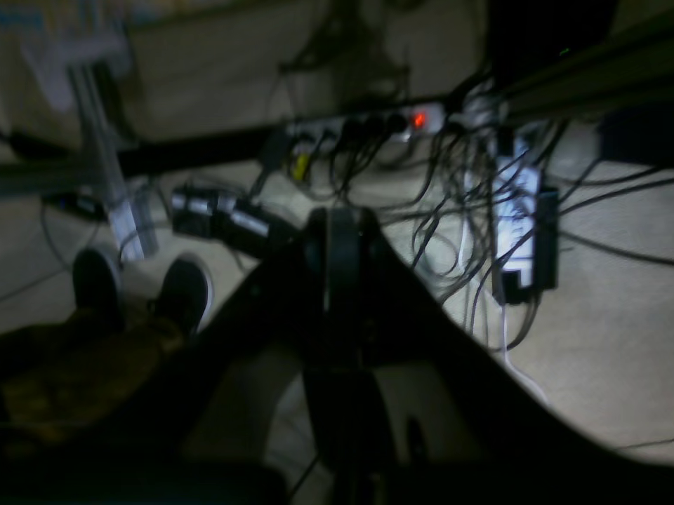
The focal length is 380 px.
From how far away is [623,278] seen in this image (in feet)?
2.336

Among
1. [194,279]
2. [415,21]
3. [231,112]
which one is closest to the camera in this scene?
[415,21]

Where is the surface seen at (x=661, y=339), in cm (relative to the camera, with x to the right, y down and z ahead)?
(63.5, 17.1, 73.1)

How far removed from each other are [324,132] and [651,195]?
1.936 feet

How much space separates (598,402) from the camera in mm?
788

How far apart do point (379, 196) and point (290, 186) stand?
18.5cm

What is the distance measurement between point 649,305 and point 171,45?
40.41 inches

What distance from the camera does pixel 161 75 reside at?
73.1 cm

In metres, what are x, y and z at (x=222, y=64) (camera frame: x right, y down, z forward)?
(-0.209, -0.345, 0.704)

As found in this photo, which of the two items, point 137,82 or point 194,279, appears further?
point 194,279

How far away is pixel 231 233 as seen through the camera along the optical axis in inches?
32.65

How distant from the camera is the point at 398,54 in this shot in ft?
2.109

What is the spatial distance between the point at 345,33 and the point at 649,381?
35.22 inches

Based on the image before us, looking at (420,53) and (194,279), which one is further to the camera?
(194,279)

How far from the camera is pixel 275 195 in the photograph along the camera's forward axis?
798 mm

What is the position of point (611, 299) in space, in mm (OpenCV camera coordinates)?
(533, 92, 727)

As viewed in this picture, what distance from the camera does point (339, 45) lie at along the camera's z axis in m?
0.656

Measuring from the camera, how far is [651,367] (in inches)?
29.47

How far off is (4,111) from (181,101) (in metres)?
0.363

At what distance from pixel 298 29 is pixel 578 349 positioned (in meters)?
0.815

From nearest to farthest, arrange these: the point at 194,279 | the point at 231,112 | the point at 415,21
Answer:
the point at 415,21, the point at 231,112, the point at 194,279

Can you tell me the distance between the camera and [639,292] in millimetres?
713

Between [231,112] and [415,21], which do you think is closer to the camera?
[415,21]
